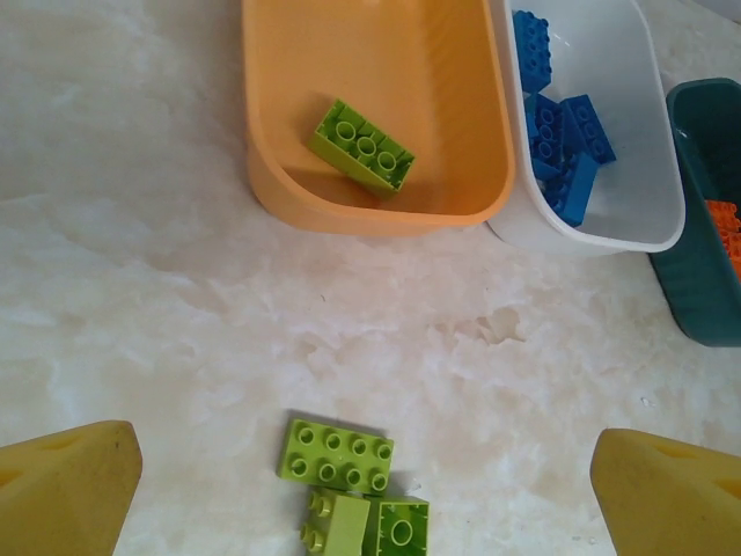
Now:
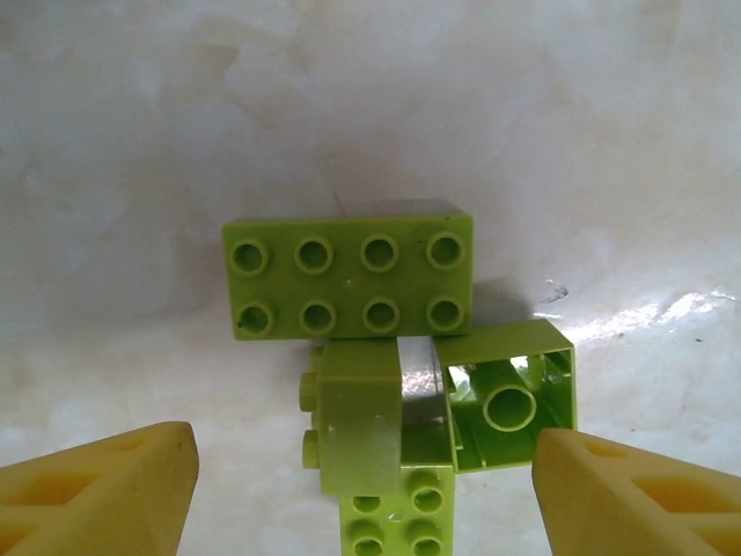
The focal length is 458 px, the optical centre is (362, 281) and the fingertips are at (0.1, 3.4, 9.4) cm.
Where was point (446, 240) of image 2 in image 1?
[386, 448]
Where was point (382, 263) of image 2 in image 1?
[360, 452]
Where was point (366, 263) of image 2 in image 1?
[354, 451]
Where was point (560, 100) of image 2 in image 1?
[426, 401]
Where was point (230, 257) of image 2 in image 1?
[299, 435]
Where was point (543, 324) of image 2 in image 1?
[413, 497]
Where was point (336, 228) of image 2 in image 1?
[345, 432]
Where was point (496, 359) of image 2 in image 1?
[401, 504]
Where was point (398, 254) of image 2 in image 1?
[367, 449]
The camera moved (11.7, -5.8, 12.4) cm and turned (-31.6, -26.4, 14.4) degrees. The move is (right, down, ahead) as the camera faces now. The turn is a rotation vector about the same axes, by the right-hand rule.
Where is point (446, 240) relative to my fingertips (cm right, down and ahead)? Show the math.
Same point in image 1: (386, 448)
Lens distortion: small
Without the rotation = (386, 448) rotated by (31.6, 26.4, -14.4) degrees = (632, 147)
Shift in x = 632 - 446 = 186 px
Pixels from centre = 632 - 362 = 270 px
Depth = (focal length * move right - pixels from centre * move ahead) / shift = (458 * 11.7 - 270 * 12.4) / 186 = (5358.6 - 3348) / 186 = 2010.6 / 186 = 10.8 cm
Right of the camera = (x - centre x) * depth / focal length = (446 - 362) * 10.8 / 458 = 2.0 cm
Down from the camera = (y - centre y) * depth / focal length = (240 - 281) * 10.8 / 458 = -1.0 cm
From the fingertips = (right, down, depth) - fingertips = (2.0, -1.0, 10.8) - (0.1, 3.4, 9.4) = (1.9, -4.4, 1.4) cm
Between the fingers? no
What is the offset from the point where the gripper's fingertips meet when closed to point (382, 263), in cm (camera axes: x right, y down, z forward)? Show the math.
Same point in image 1: (360, 452)
Lens distortion: small
Without the rotation = (360, 452) rotated by (31.6, 26.4, -14.4) degrees = (599, 159)
Shift in x = 599 - 382 = 217 px
Pixels from centre = 599 - 362 = 237 px
Depth = (focal length * move right - pixels from centre * move ahead) / shift = (458 * 11.7 - 237 * 12.4) / 217 = (5358.6 - 2938.8) / 217 = 2419.8 / 217 = 11.2 cm
Right of the camera = (x - centre x) * depth / focal length = (382 - 362) * 11.2 / 458 = 0.5 cm
Down from the camera = (y - centre y) * depth / focal length = (263 - 281) * 11.2 / 458 = -0.4 cm
From the fingertips = (right, down, depth) - fingertips = (0.5, -0.4, 11.2) - (0.1, 3.4, 9.4) = (0.4, -3.8, 1.8) cm
Between the fingers? no
